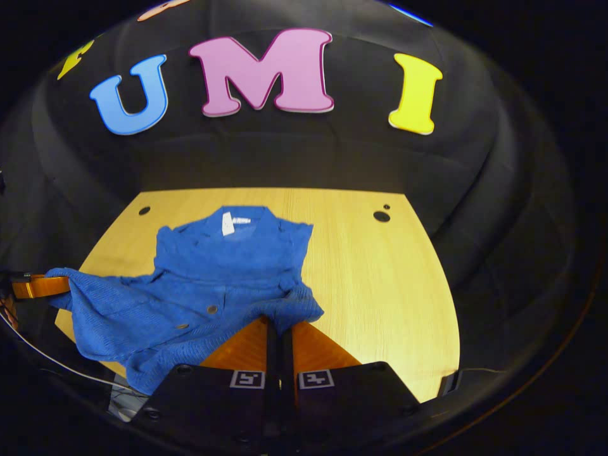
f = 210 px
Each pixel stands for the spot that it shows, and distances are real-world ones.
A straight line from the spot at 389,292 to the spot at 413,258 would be 145 millimetres long.
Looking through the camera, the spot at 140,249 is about 458 millimetres away.
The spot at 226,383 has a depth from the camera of 50 millimetres.
